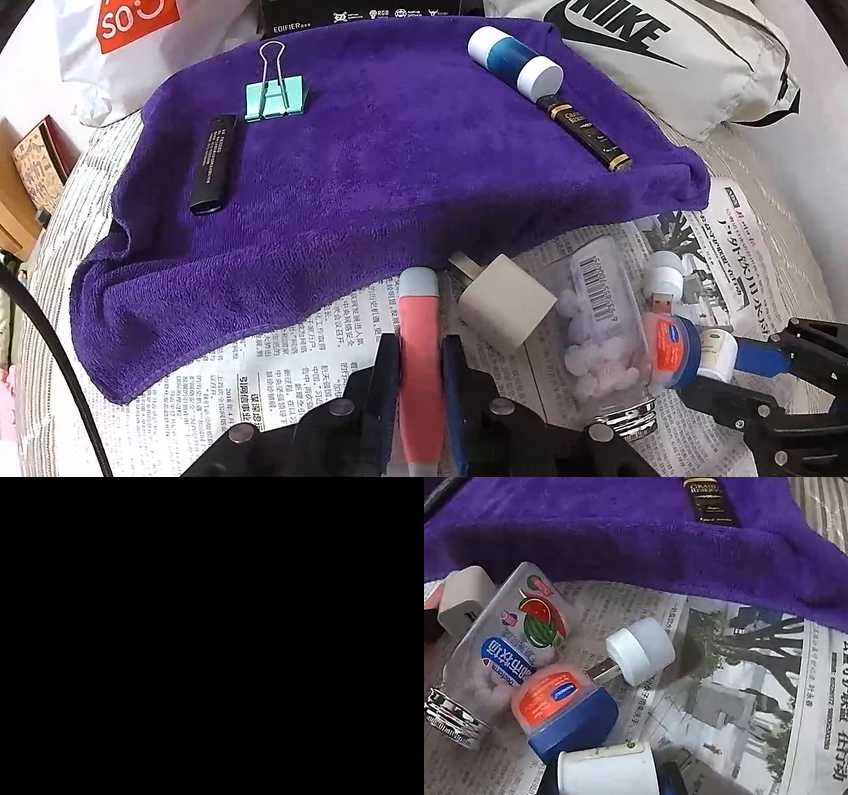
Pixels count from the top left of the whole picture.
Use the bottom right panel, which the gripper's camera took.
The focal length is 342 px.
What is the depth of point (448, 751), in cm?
14.6
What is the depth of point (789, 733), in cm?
12.5
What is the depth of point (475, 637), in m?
0.127
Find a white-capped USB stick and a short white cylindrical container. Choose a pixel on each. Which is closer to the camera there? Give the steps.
White-capped USB stick: at (634, 651), depth ≈ 12.9 cm
Short white cylindrical container: at (610, 788), depth ≈ 10.2 cm
Compare the depths: 10.2 < 12.9
Closer to the camera: short white cylindrical container
